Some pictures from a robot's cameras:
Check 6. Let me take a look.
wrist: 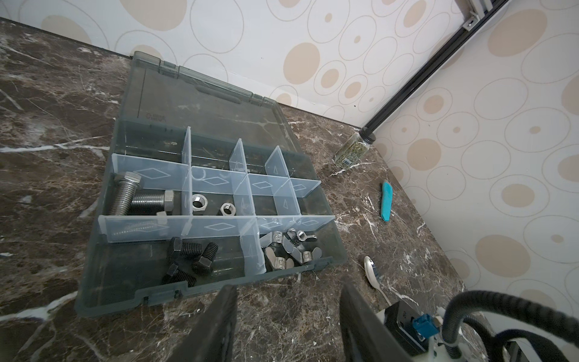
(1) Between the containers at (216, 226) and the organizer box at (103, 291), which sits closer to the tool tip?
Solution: Closest is the containers.
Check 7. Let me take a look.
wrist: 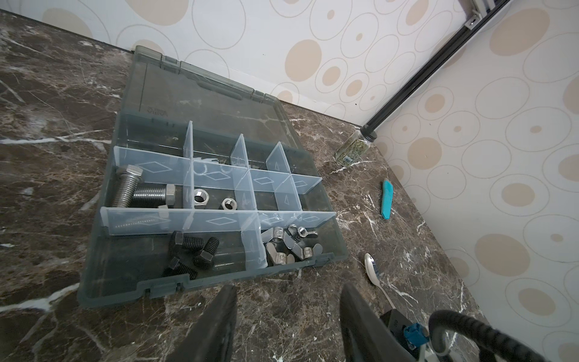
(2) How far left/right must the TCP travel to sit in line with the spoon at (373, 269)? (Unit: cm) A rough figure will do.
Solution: 16 cm to the right, roughly.
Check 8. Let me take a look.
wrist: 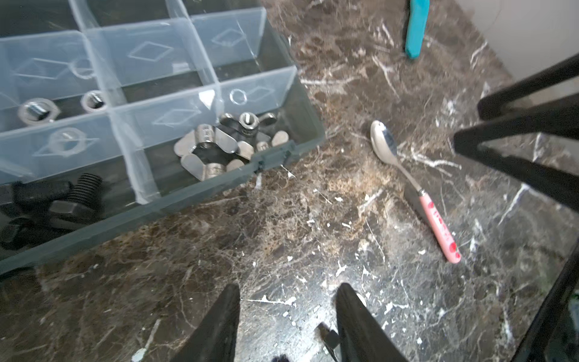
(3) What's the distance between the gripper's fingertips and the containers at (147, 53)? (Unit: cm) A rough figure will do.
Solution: Distance is 21 cm.
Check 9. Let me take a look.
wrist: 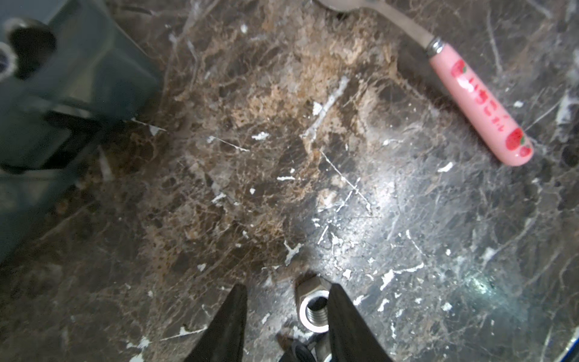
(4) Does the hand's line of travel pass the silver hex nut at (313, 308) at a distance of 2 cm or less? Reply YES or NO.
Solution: NO.
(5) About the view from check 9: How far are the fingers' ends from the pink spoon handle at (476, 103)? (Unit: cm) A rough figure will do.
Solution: The pink spoon handle at (476, 103) is 14 cm away.
